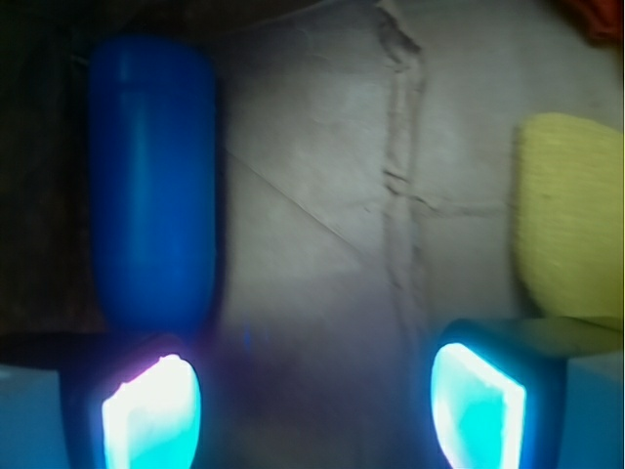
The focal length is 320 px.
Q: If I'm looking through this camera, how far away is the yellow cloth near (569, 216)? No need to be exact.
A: 9 cm.
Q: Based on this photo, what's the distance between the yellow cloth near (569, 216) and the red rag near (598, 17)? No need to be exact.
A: 7 cm.
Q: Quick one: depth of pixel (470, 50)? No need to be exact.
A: 11 cm.
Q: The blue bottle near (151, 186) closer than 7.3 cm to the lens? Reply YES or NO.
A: NO.
